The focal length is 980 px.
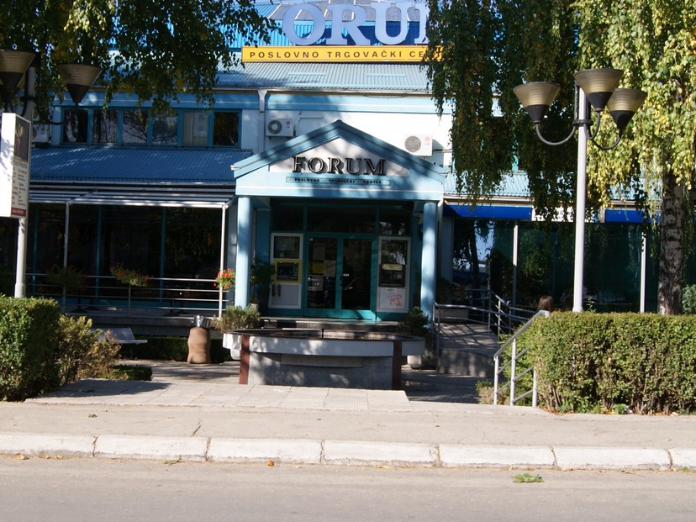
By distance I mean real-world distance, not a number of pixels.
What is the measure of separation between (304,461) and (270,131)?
68.2 feet

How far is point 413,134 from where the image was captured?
2962cm

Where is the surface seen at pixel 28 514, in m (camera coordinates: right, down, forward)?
(-2.33, 1.85, 6.99)

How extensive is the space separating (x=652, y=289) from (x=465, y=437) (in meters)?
20.2

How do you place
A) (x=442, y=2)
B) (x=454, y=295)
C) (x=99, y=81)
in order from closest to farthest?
(x=442, y=2) → (x=99, y=81) → (x=454, y=295)

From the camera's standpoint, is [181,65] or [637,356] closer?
[637,356]

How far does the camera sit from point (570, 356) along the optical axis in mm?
12378

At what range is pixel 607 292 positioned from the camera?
28504 mm

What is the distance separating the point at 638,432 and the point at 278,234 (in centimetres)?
1700

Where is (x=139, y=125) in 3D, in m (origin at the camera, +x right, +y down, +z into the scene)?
(-6.36, -4.13, 29.34)

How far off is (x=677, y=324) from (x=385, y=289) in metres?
14.6

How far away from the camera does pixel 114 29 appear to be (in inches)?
576

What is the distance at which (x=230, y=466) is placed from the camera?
30.2ft

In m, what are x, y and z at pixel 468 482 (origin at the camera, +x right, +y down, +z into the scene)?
(1.06, 1.97, 8.87)

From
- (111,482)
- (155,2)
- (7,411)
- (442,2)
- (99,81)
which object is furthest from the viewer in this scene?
(99,81)

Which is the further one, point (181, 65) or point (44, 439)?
point (181, 65)

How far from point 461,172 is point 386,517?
11892 mm

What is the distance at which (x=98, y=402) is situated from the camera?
1163cm

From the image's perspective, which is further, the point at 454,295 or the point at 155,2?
the point at 454,295

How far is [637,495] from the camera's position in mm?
8552

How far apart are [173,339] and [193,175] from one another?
19.5 feet

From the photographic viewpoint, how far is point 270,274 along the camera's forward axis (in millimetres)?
25257

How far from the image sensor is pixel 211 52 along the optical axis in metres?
15.4
